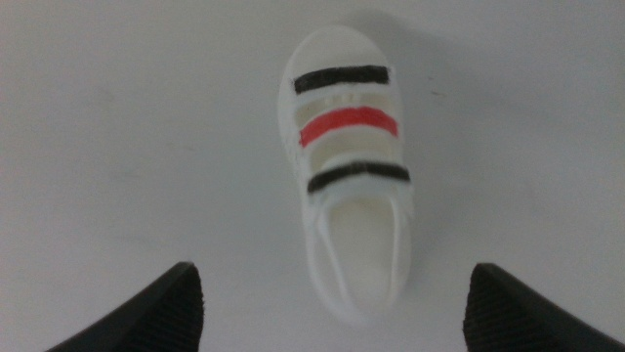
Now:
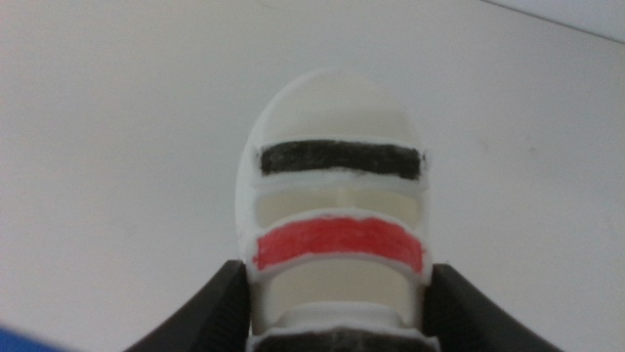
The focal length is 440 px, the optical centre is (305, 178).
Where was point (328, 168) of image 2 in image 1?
moved
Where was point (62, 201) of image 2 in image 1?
out of view
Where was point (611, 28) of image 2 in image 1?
out of view
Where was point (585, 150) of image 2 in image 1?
[489, 92]
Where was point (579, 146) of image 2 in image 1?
[482, 87]
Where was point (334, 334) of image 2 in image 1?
moved
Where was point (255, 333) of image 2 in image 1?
on the gripper
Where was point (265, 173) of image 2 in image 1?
moved
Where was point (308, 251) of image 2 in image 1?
moved
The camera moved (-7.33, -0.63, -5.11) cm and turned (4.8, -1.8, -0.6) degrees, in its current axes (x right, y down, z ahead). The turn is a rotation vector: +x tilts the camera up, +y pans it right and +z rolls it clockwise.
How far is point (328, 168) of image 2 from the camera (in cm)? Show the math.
Same point in image 1: it moved, so can't triangulate
Depth by eye: about 10.2 cm
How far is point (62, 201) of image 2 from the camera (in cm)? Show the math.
Same point in image 1: out of view, so can't triangulate
Depth by eye: about 28.0 cm
